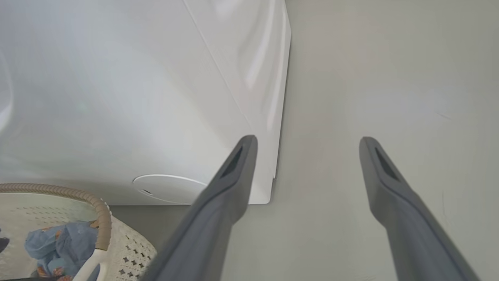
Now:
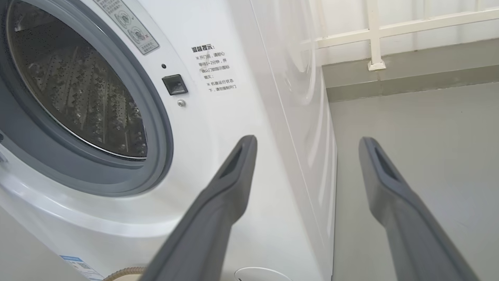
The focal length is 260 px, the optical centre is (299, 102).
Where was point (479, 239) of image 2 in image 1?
[458, 127]
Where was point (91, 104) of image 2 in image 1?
out of view
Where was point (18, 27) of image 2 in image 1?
out of view
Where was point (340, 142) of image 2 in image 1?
[296, 24]
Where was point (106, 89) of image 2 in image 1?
out of view
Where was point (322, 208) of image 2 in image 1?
[257, 94]
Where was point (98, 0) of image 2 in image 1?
out of view
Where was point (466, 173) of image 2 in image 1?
[447, 54]
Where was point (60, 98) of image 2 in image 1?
out of view
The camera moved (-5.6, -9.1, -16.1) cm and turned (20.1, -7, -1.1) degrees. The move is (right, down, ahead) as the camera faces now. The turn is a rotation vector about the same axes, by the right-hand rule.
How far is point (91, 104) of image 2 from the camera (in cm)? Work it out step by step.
In image 1: out of view, so can't triangulate
Estimated depth: about 55.9 cm
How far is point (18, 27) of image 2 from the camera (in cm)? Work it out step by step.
In image 1: out of view, so can't triangulate
Estimated depth: about 37.2 cm
